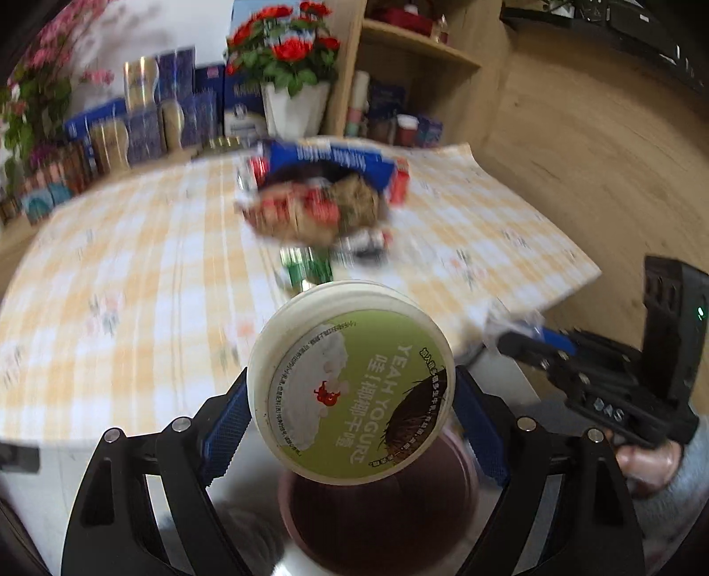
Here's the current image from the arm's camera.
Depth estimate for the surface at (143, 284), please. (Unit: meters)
~0.237 m

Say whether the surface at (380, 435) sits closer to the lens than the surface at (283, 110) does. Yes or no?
yes

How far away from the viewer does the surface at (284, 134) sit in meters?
~0.580 m

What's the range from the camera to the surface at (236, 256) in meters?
~0.287 m

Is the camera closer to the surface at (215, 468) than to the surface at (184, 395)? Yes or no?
yes

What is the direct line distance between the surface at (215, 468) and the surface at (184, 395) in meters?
~0.147 m

